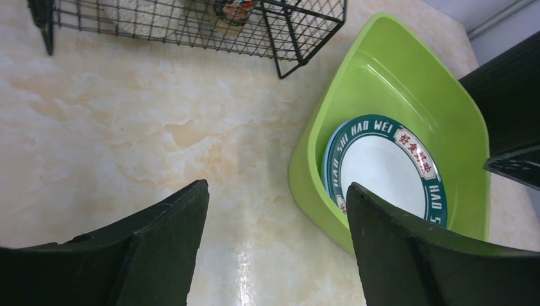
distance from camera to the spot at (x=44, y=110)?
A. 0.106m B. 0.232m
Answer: B.
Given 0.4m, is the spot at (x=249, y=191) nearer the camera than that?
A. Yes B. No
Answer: A.
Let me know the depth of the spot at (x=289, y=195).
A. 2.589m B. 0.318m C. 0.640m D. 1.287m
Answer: B.
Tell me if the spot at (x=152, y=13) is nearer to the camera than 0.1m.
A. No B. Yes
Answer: A.
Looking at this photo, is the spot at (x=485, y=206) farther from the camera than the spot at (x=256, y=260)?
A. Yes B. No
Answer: A.
